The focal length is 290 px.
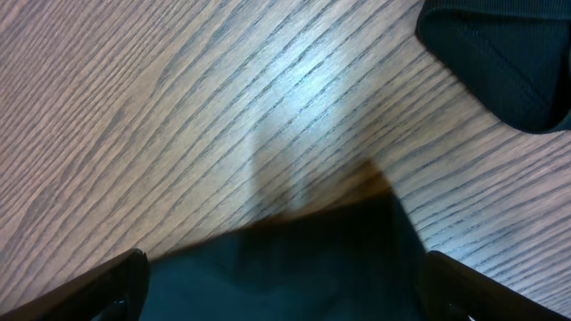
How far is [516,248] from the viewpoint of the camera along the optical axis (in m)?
0.151

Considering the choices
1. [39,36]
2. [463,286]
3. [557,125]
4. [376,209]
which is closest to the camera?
[463,286]

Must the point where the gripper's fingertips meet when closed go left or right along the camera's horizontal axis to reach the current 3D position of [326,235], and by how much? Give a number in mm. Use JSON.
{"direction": "right", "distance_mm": 26}

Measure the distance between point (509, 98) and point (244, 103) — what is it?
0.133 metres

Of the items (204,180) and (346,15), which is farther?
(204,180)

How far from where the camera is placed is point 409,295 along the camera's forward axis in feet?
0.539

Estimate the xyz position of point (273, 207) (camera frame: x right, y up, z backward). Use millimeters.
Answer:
(-6, -29, -175)

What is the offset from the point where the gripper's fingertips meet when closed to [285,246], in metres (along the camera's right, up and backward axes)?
(0.002, -0.018, -0.080)

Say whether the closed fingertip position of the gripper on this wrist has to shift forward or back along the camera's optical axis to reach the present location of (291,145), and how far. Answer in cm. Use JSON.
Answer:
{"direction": "forward", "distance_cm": 7.1}

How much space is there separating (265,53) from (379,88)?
6.4cm

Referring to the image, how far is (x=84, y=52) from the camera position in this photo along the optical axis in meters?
0.181

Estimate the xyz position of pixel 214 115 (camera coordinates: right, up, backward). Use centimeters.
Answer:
(-4.1, 2.6, -17.2)

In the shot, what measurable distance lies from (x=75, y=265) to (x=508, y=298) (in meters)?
0.263

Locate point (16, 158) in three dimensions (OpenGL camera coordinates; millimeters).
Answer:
(-195, 1, -209)

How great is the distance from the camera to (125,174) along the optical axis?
192 millimetres

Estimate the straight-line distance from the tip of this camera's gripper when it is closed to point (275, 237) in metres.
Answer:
0.084

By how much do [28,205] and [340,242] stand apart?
0.230 m

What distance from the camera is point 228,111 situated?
16.9 cm

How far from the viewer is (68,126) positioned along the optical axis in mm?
194

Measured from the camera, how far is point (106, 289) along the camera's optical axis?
74 mm

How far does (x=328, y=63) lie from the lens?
153 millimetres

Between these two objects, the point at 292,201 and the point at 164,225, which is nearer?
the point at 292,201

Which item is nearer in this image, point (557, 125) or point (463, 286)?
point (463, 286)

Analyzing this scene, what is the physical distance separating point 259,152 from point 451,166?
0.104 meters

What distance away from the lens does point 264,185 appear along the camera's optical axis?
6.83 inches

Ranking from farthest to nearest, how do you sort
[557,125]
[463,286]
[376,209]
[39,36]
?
[39,36] → [376,209] → [557,125] → [463,286]

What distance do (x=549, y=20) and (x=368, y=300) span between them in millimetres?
164
